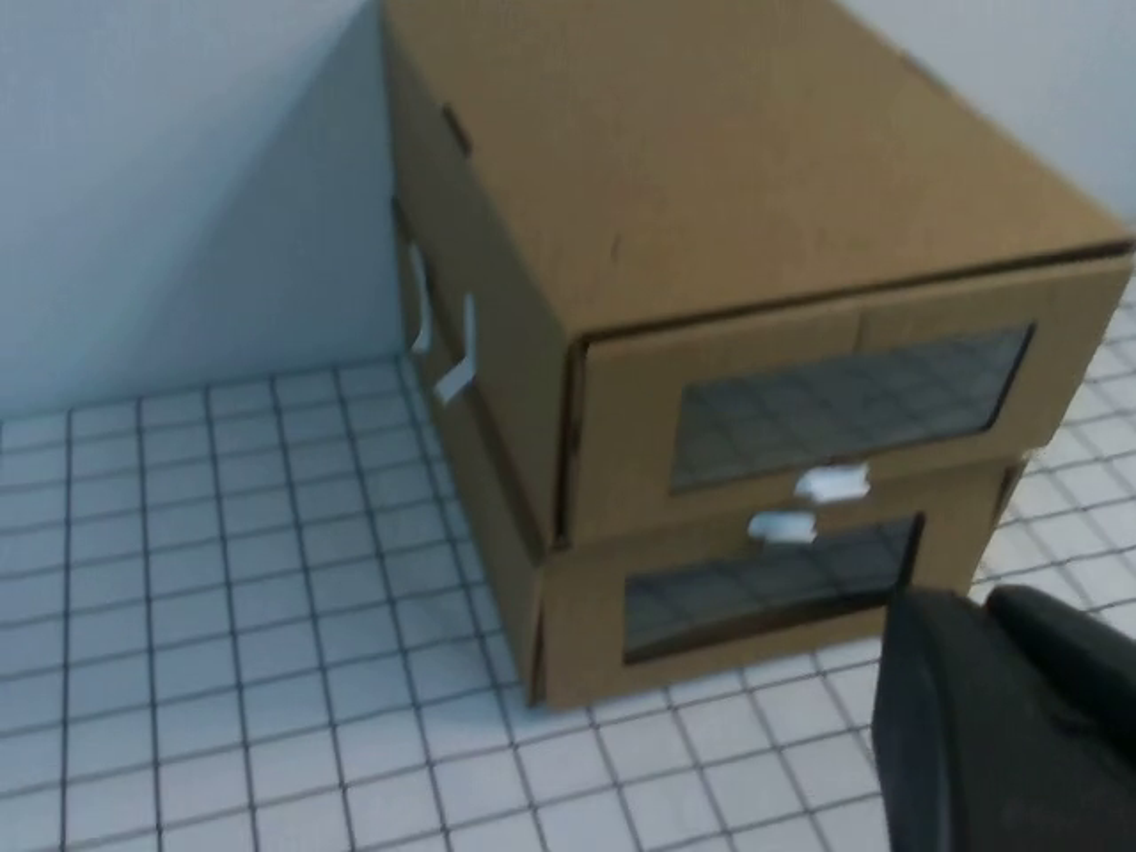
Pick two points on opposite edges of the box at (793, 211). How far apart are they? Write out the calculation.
Physical size ≈ 36.0 cm
Endpoints: (422, 285), (1038, 163)
Apparent size = √((1038 - 422)² + (285 - 163)²) = 628 px
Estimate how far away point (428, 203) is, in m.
0.641
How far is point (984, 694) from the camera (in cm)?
9.1
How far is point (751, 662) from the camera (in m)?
0.647
